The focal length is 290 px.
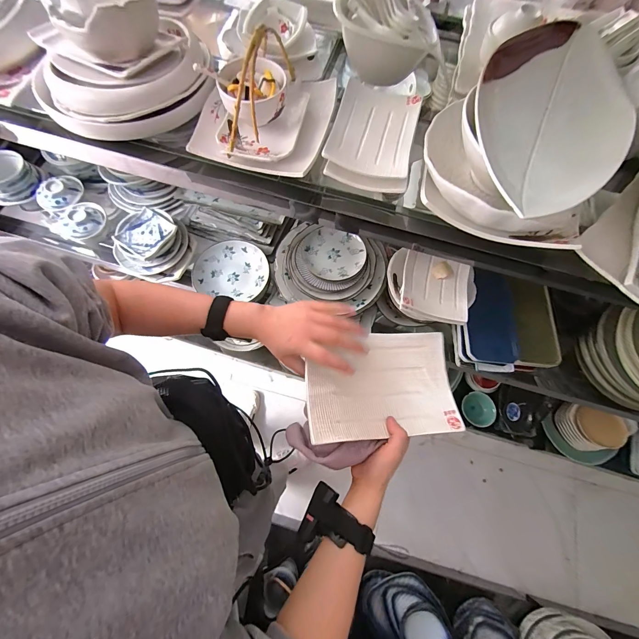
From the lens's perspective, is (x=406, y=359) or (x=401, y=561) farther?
(x=401, y=561)

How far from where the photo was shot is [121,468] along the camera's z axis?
0.663 ft

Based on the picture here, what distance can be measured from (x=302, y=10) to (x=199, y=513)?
879mm

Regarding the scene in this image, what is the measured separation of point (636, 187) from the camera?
529 millimetres

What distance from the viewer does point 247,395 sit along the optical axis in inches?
53.45

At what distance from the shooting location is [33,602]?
13.8cm

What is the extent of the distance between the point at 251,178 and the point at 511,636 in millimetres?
1581

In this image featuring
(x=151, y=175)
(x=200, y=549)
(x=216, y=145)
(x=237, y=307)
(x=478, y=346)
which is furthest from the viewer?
(x=478, y=346)

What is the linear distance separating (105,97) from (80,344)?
47.8 cm

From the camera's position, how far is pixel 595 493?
1.32m

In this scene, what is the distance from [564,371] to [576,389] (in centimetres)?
5.7

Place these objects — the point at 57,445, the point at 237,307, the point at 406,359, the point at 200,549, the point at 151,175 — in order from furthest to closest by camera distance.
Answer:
the point at 151,175 → the point at 406,359 → the point at 237,307 → the point at 200,549 → the point at 57,445

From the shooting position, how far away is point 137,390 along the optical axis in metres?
0.27

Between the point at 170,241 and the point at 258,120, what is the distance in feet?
1.46

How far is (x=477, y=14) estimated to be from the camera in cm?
64.8

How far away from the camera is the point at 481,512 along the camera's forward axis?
1.28 metres

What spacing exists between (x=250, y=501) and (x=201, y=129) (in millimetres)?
636

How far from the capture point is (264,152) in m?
0.53

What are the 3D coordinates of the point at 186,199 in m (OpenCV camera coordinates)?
(-0.375, -0.336, 0.816)

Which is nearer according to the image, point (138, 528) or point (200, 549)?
point (138, 528)

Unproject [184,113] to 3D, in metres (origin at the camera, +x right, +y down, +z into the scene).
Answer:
(-0.254, -0.388, 0.546)

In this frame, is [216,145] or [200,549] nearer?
[200,549]

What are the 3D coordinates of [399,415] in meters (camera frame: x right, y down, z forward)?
(0.111, 0.133, 0.404)
